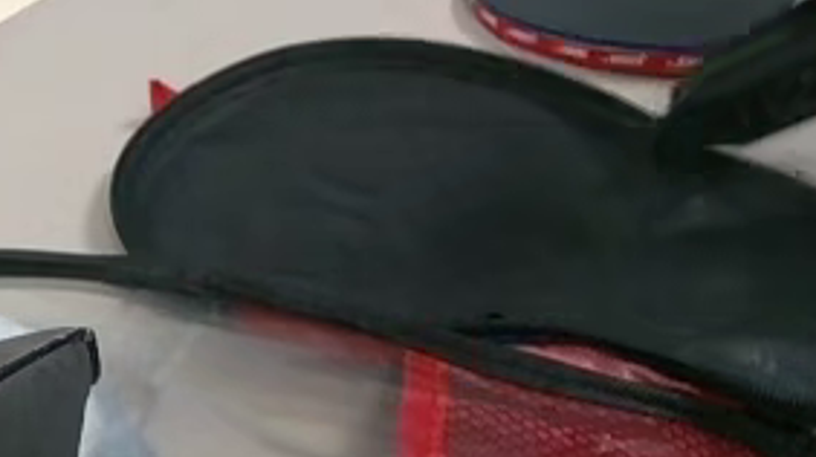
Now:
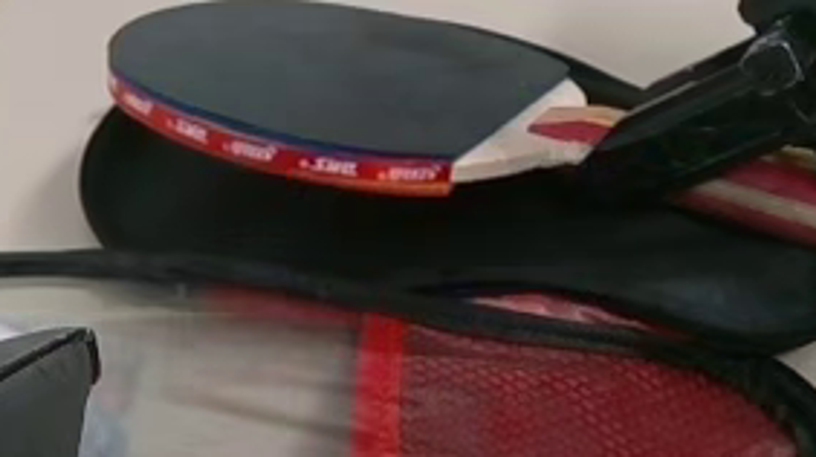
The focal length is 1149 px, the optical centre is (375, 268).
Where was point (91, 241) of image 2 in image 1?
[123, 247]
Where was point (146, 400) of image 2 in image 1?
[181, 431]
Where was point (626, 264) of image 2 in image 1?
[676, 329]
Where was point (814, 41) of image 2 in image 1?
moved
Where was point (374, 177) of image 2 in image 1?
moved
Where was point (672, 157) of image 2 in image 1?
moved
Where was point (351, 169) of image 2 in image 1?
moved
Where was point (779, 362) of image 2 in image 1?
out of view
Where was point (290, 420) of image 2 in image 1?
out of view
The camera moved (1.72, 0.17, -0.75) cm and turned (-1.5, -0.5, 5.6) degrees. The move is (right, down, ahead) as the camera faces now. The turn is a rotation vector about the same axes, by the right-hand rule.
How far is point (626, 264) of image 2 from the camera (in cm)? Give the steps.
Same point in image 1: (676, 329)
Lens distortion: small
With the camera's turn undone = (676, 329) rotated by (1.5, 0.5, -5.6) degrees = (690, 269)
Shift in x = 690 − 626 = 64 px
Pixels from centre = 690 − 375 = 315 px
Depth = (focal length × move right − pixels from centre × move ahead) ÷ shift = (1149 × 1.72 − 315 × (-0.75)) ÷ 64 = (1976.28 − (-236.25)) ÷ 64 = 2212.53 ÷ 64 = 34.6 cm
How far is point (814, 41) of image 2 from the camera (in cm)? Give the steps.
Same point in image 1: it moved, so can't triangulate
Depth by eye ≈ 29.6 cm
